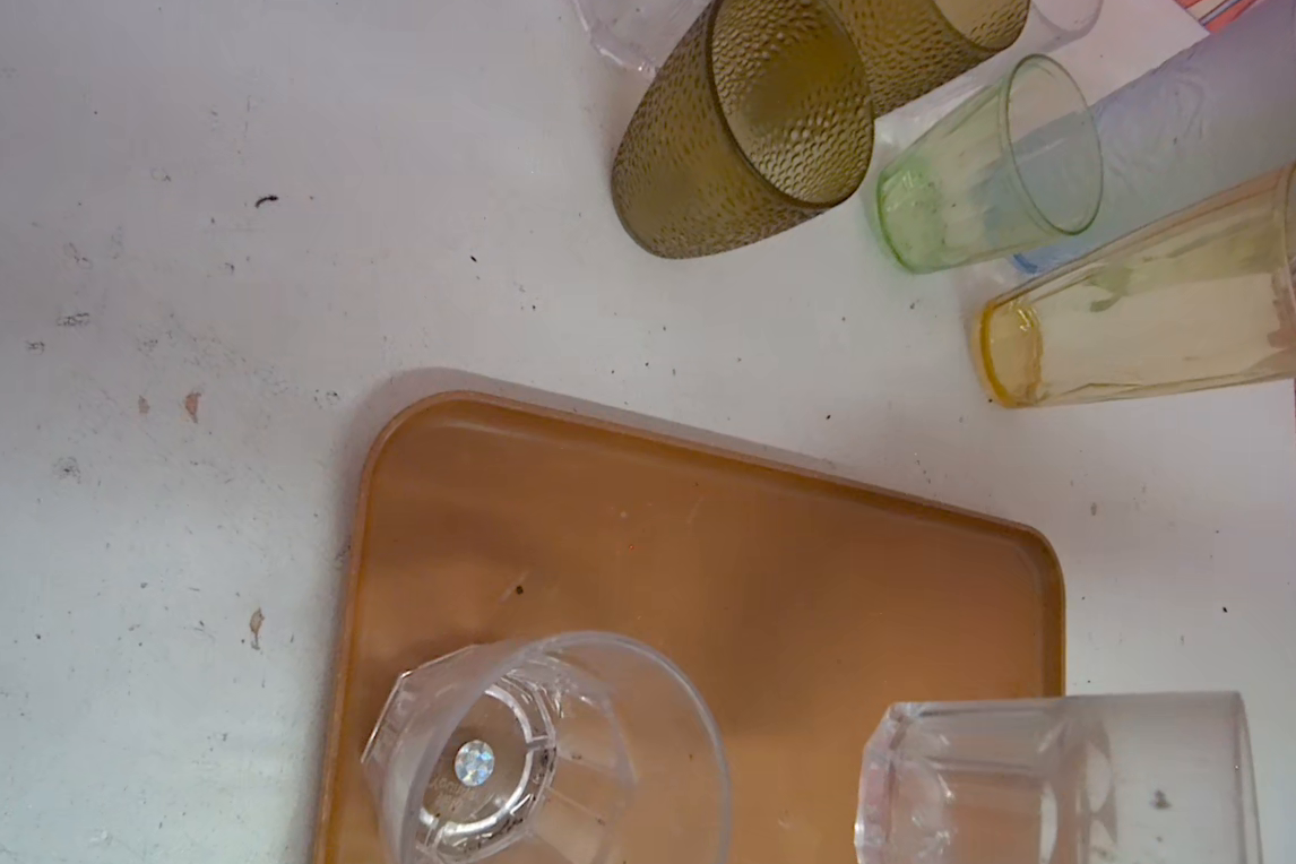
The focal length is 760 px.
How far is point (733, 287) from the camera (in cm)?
33.4
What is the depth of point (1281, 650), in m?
0.58
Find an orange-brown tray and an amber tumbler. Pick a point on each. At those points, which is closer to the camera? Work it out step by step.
Orange-brown tray: at (827, 601), depth ≈ 34.1 cm
Amber tumbler: at (751, 129), depth ≈ 24.0 cm
Comparison: 24.0 < 34.1
Closer to the camera: amber tumbler
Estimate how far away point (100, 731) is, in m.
0.21
